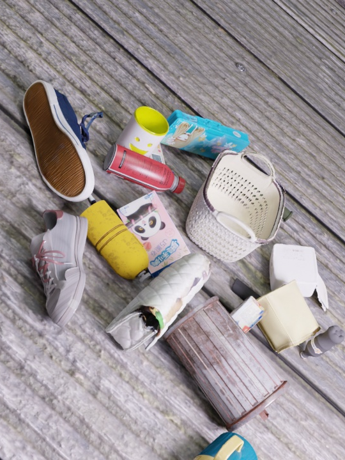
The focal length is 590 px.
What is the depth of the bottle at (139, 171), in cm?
125.0
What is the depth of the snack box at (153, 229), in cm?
114.2
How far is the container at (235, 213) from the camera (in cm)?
126.3
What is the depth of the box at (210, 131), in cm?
138.5
